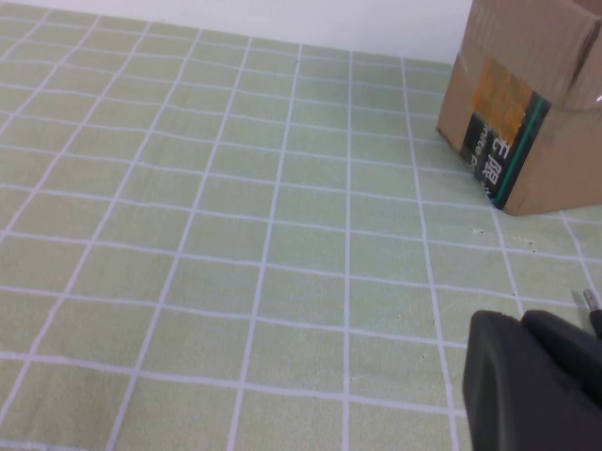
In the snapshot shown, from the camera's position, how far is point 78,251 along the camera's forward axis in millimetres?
313

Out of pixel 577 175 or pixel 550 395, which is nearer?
pixel 550 395

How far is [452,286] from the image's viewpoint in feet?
1.063

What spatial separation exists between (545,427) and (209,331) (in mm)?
227

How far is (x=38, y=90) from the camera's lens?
0.433 m

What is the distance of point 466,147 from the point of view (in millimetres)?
398

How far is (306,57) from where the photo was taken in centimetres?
52.4

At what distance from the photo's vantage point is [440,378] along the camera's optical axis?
275 mm

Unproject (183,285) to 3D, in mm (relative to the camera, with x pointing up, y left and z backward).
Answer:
(-25, 60, -303)

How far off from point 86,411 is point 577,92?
0.942 feet

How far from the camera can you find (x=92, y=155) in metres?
0.379

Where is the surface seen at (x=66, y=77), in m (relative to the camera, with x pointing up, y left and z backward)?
(0.126, 0.181, -0.451)

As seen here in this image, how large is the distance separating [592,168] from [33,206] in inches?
13.32

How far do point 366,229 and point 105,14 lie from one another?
359mm

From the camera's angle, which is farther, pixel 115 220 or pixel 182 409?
pixel 115 220

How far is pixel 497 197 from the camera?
37.6 centimetres

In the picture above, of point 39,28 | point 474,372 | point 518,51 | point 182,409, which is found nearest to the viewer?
point 474,372

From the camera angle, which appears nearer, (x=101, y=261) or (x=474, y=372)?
(x=474, y=372)

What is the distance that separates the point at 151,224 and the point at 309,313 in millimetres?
111

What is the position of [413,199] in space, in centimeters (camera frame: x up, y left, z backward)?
(2.6, -7.7, -38.1)

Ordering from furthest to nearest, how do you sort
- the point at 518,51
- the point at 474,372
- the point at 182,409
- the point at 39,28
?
the point at 39,28, the point at 518,51, the point at 182,409, the point at 474,372

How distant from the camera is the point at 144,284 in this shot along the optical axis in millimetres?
300

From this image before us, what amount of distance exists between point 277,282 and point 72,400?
0.382 ft
